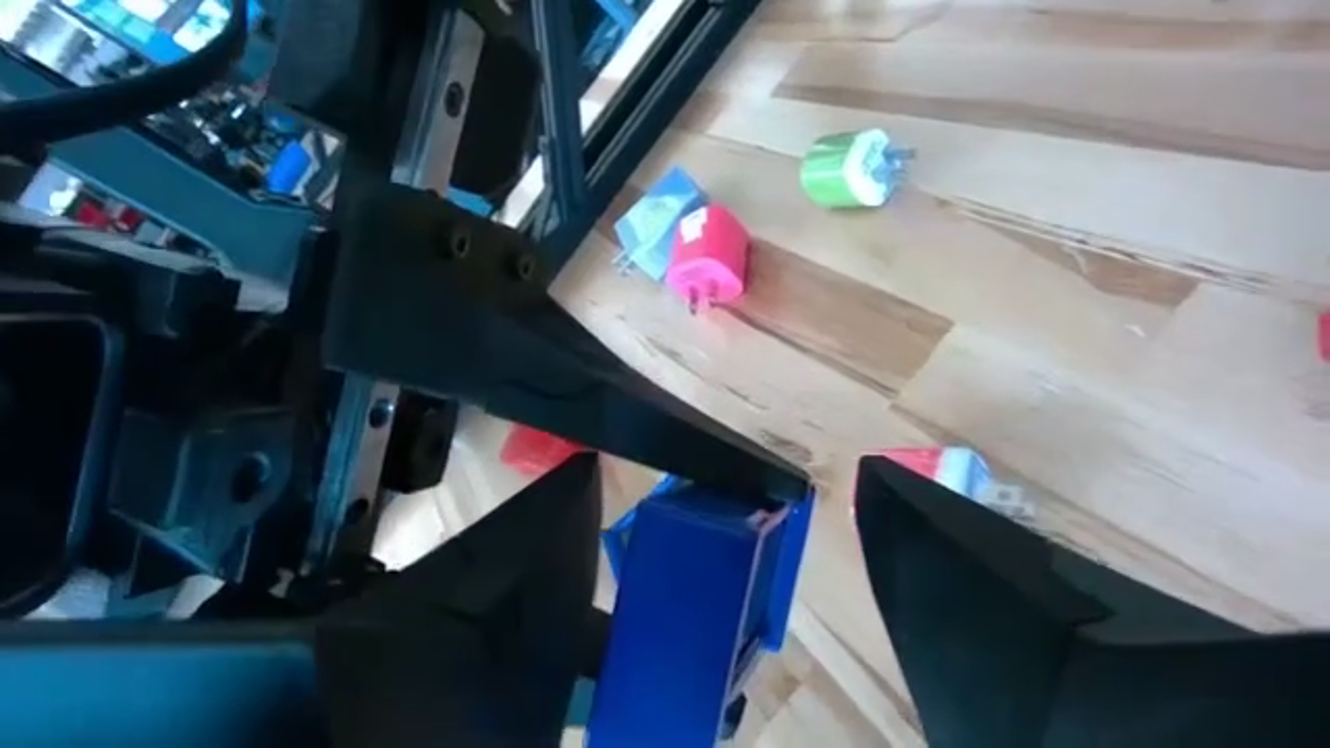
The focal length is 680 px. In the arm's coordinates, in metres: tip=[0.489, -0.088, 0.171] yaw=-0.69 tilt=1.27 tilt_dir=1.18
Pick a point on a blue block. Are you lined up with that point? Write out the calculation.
Blue block: pixel (697, 605)
Spot straight below the gripper: (731, 498)
Error right in the image ~ -0.001 m
Error up in the image ~ -0.021 m
Image right, in the arm's axes = (cos(yaw), sin(yaw)) = (cos(-0.69), sin(-0.69)) = (0.771, -0.637)
Image up, in the arm's axes = (-sin(yaw), cos(yaw)) = (0.637, 0.771)
Move = error right * image right + error up * image up = -0.001 * (0.771, -0.637) + (-0.021) * (0.637, 0.771) = (-0.014, -0.016) m
Goal = tip + move = (0.489, -0.088) + (-0.014, -0.016) = (0.475, -0.104) m
Length of the move = sqrt((-0.014)**2 + (-0.016)**2) = 0.021 m
Lined up (within 0.02 m)? 0.021 >= 0.02, so no
